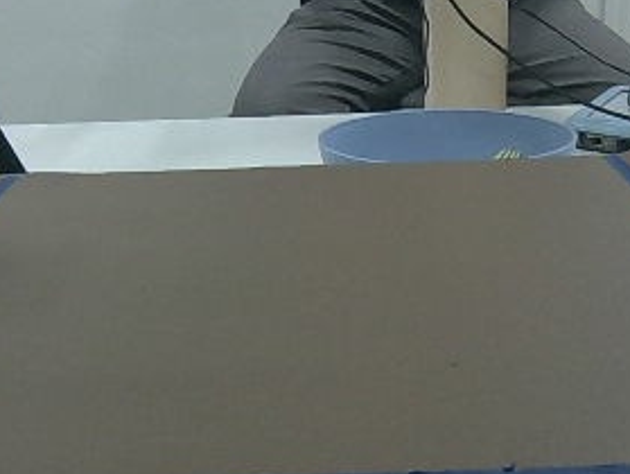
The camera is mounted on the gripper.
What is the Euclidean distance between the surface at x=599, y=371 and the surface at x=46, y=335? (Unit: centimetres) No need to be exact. 23
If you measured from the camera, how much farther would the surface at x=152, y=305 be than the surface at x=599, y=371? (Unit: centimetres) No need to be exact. 8
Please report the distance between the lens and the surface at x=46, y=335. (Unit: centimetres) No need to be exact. 45
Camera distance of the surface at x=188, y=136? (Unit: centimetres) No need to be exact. 126
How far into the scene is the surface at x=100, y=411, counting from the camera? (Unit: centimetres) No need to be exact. 38
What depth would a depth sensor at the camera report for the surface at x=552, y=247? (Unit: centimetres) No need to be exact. 53
